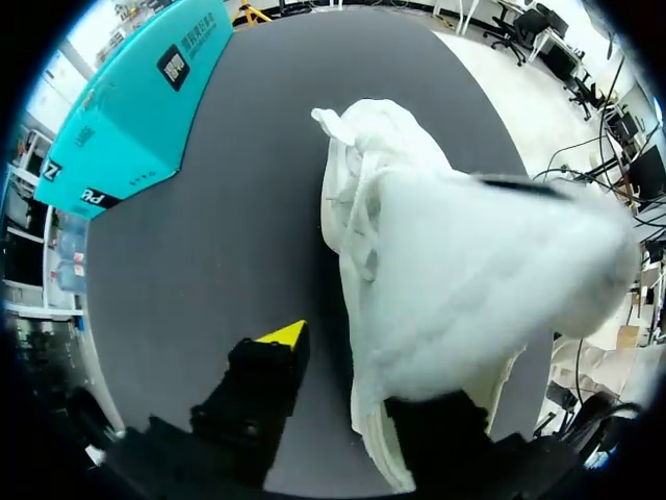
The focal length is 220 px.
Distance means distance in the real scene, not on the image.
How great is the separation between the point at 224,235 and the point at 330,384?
16.1 cm

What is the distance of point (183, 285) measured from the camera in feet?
0.57

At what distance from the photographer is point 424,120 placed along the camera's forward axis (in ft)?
0.64

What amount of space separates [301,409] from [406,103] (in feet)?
1.07

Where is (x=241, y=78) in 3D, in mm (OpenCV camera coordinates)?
(-135, -233, 219)

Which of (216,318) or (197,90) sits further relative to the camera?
(197,90)

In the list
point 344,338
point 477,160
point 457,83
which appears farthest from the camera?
point 457,83

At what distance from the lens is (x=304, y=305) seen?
169 mm

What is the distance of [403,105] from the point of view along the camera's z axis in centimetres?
19.9

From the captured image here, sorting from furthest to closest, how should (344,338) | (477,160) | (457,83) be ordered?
(457,83)
(477,160)
(344,338)

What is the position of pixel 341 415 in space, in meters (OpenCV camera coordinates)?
(0.003, 0.150, 0.151)

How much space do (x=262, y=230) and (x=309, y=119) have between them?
4.87 inches

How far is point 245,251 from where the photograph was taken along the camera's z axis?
17.8 centimetres

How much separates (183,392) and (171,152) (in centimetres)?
26.8

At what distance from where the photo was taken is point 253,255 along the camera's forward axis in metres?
0.18

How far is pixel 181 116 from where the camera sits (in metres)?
0.18

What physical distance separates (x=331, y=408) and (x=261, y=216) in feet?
0.59

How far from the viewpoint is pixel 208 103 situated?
214 millimetres

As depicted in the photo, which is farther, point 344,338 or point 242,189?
point 242,189

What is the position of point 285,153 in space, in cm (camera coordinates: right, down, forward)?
(-5.0, -8.7, 19.2)

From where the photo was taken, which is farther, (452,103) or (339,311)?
(452,103)

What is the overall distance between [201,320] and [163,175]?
172mm

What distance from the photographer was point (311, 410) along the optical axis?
5.99 inches
